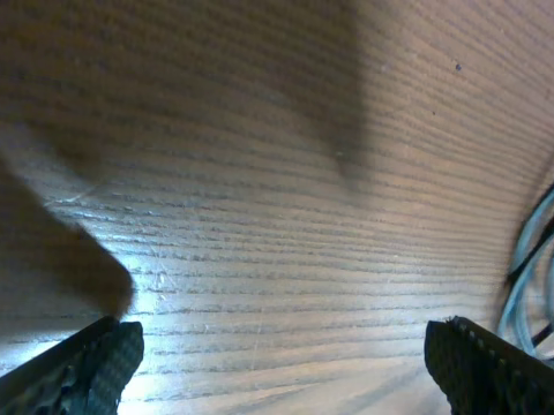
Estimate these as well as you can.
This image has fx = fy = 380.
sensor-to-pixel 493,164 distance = 16.3cm
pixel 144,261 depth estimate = 9.8cm
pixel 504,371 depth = 6.8cm
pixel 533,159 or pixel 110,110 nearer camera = Pixel 110,110
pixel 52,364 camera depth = 6.9cm
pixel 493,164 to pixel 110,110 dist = 15.5cm
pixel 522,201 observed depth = 18.9cm
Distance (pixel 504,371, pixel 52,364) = 8.3cm
